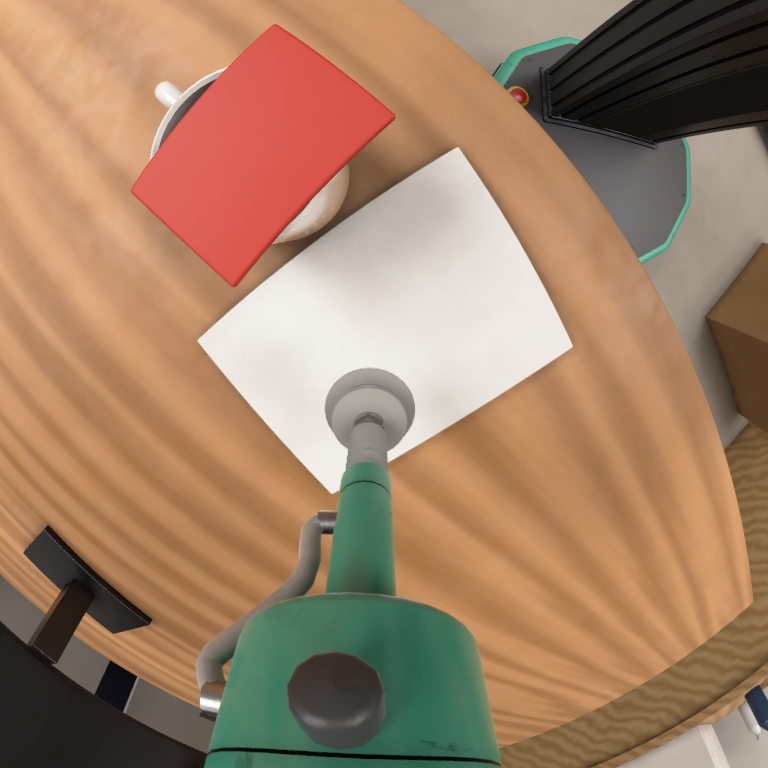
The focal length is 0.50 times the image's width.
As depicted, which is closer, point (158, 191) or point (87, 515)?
point (158, 191)

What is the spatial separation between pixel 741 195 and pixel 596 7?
79.8 centimetres

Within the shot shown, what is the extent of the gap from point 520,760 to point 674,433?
157.5 cm

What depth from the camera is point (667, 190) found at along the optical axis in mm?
628

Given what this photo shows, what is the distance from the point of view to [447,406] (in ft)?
0.893

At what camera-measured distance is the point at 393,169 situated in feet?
0.715

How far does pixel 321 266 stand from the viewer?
9.22 inches

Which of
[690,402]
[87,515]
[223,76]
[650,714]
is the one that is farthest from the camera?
[650,714]

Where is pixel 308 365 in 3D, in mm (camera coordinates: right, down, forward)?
(-52, -13, 260)

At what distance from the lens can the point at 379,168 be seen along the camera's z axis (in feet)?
0.714

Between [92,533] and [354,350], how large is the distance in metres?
0.399

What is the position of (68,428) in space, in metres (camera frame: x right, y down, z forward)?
(-0.313, 0.044, 0.290)

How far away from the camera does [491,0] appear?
64.5 centimetres

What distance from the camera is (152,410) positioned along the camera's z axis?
0.924 ft

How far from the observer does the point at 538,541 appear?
1.114ft

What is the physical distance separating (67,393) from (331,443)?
0.855 ft

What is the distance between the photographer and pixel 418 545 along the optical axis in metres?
0.336

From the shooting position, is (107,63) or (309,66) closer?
(309,66)

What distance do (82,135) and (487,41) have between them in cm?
101.4

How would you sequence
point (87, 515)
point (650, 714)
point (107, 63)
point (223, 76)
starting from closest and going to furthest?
point (223, 76) → point (107, 63) → point (87, 515) → point (650, 714)

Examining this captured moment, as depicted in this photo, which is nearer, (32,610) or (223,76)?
(223,76)

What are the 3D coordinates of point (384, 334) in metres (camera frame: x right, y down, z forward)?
(0.000, -0.033, 0.252)

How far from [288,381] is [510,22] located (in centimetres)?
113.9
